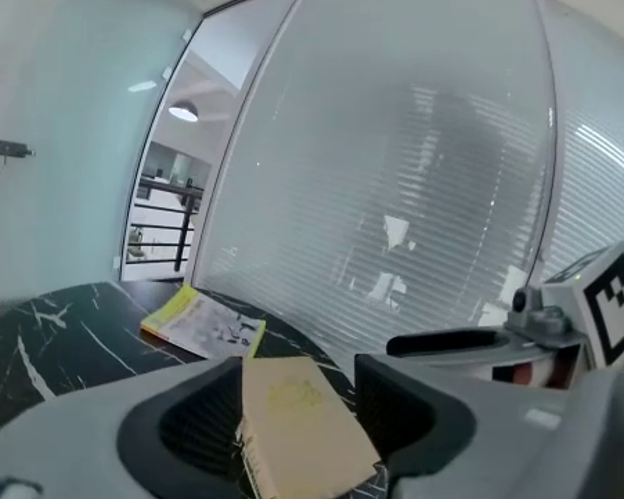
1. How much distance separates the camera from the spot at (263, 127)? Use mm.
Estimated at 717 mm.
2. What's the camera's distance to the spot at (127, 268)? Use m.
1.485 m, roughly.
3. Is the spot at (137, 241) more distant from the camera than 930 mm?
Yes
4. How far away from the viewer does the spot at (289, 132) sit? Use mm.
It's 677 mm away.
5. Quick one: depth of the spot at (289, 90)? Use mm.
I'd estimate 677 mm.
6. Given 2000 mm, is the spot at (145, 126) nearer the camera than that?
Yes
